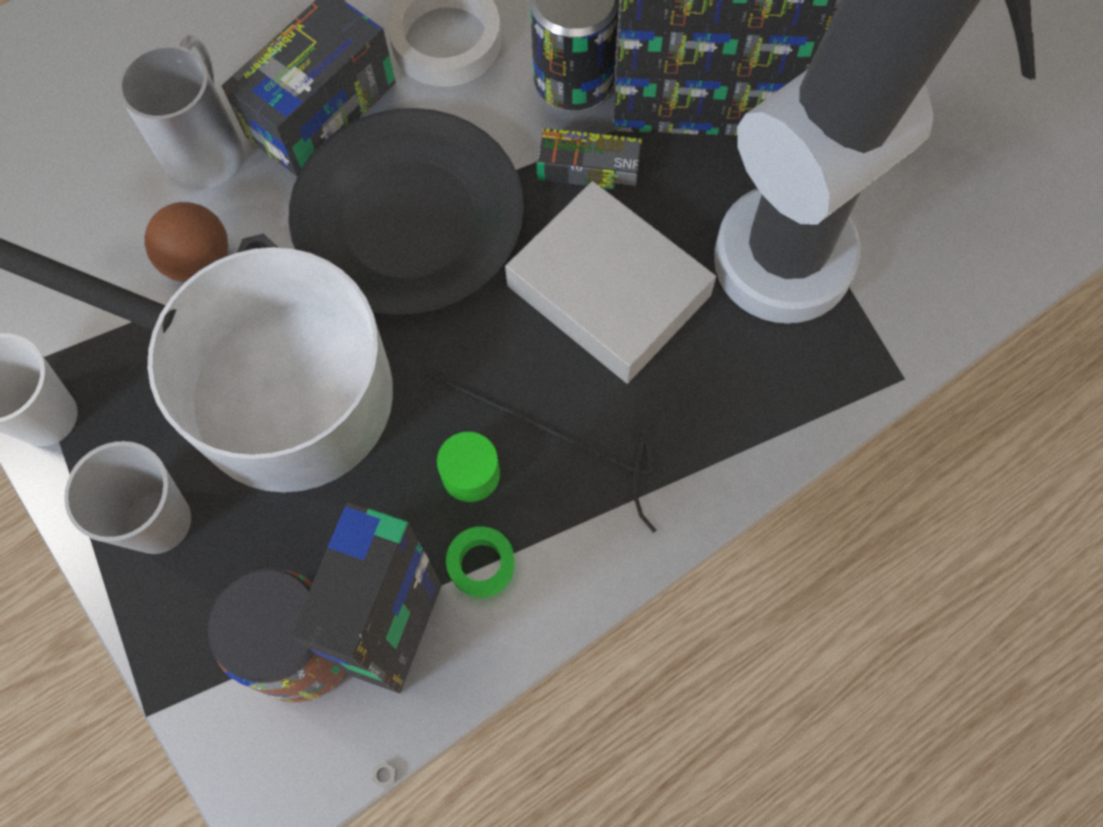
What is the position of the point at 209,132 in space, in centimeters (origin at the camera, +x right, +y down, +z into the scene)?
(-28.4, -23.3, 92.6)

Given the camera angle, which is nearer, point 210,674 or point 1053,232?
point 210,674

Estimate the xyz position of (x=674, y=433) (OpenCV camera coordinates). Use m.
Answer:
(0.099, 0.016, 0.900)

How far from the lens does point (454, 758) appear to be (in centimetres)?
151.7

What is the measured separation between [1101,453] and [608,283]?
3.564 ft

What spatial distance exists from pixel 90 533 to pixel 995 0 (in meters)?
0.915

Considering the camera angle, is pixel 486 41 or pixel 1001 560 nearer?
pixel 486 41

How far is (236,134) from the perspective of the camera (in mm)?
980

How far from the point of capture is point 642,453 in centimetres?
89.1

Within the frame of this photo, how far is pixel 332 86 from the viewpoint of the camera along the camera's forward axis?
94.2 cm

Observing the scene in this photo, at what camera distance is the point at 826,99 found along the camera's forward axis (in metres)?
0.694

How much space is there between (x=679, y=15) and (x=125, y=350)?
1.724 feet

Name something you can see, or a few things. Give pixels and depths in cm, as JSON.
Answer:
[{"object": "box", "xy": [588, 159], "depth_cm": 95.7}]

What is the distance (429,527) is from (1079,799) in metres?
1.095

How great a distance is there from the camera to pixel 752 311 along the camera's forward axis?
36.51 inches

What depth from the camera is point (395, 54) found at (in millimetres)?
1015

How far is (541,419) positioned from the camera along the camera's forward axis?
2.972ft

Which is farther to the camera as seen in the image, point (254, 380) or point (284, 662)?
point (254, 380)
